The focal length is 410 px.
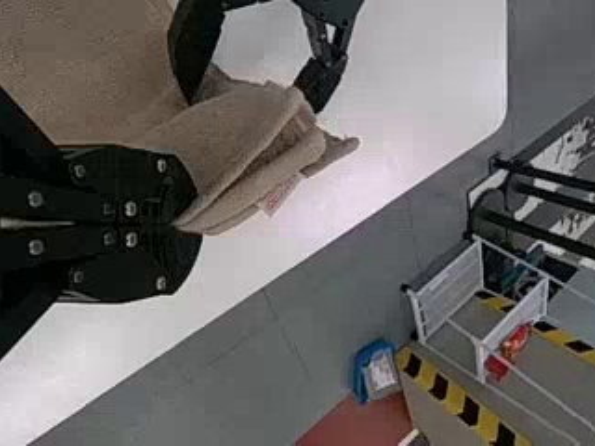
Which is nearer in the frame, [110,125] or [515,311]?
[110,125]

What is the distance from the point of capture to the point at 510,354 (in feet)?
5.968

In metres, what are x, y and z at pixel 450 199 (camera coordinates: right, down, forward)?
(0.794, -0.120, 2.018)

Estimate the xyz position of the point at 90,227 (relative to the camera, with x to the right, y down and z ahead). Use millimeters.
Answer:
(-75, 2, 155)

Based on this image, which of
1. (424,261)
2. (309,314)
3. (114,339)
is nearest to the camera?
(114,339)

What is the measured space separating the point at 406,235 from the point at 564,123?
4.637 feet

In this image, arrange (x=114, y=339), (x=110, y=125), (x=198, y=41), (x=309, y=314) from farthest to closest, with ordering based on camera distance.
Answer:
(x=309, y=314), (x=114, y=339), (x=110, y=125), (x=198, y=41)

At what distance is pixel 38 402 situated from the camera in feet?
1.438

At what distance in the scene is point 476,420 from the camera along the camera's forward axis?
1816 millimetres

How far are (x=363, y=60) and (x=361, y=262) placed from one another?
138.9 centimetres

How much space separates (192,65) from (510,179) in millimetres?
2288

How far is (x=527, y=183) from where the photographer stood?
2.323 m

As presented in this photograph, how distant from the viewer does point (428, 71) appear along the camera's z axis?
1.835 feet

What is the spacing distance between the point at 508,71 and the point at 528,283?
1.278 m

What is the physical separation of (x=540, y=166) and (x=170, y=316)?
258.2 cm

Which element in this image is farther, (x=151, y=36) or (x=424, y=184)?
(x=424, y=184)

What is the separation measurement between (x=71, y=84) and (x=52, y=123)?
3.5 cm

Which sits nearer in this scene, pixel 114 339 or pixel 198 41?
pixel 198 41

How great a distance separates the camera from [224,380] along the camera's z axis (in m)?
1.625

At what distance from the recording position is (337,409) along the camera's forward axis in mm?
2117

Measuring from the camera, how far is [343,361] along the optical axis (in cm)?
199.9

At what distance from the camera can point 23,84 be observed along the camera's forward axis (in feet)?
1.084

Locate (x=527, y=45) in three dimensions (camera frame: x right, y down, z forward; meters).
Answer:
(1.155, -0.895, 1.911)
